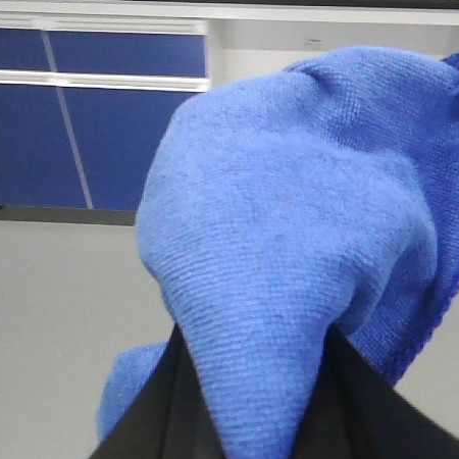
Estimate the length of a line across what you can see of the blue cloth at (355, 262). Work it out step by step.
True size ≈ 8.8 cm
Opposite edges: (278, 73), (401, 373)
Size in the image = √((401 - 278)² + (373 - 73)²) = 324 px
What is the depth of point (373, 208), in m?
0.115
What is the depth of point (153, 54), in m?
1.224
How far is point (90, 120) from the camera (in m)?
1.366
